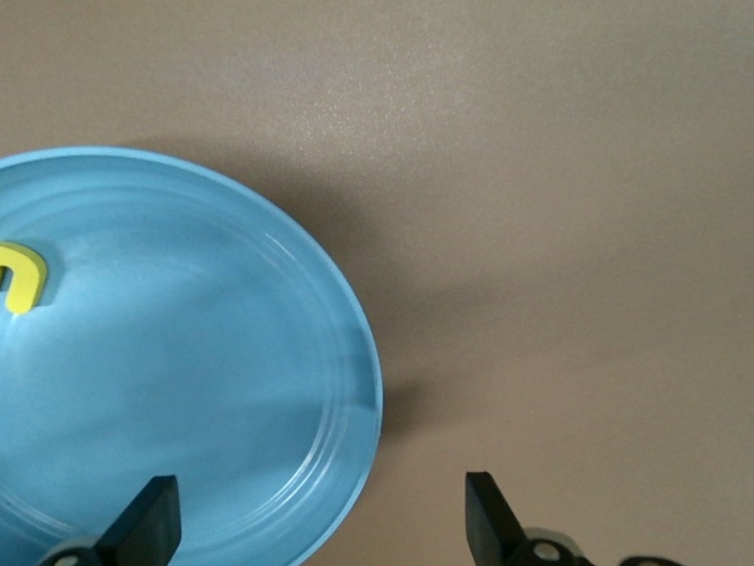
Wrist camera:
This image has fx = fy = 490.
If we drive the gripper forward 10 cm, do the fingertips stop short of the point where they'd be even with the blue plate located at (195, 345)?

No

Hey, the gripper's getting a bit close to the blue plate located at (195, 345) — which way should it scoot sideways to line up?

Left

